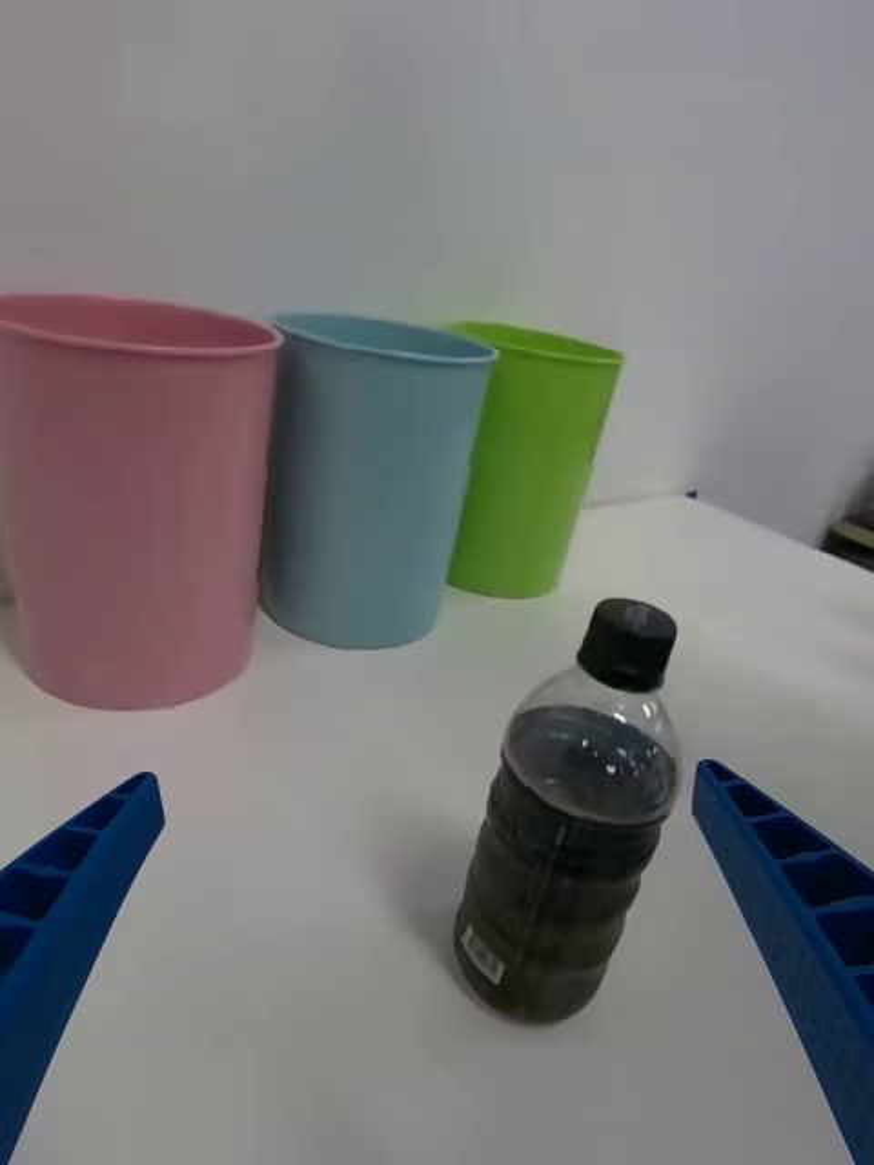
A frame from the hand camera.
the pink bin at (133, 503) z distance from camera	15 inches.
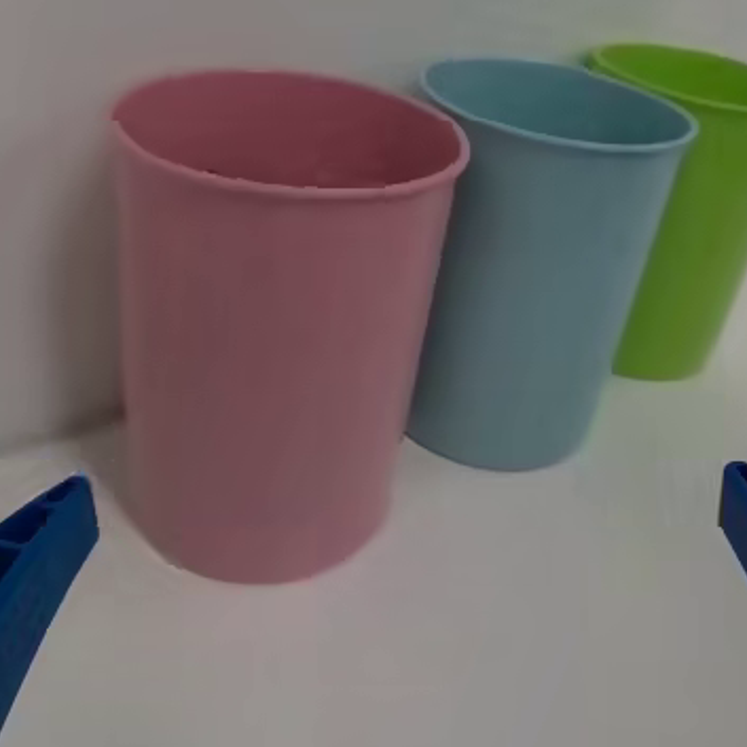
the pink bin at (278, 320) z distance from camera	14 inches.
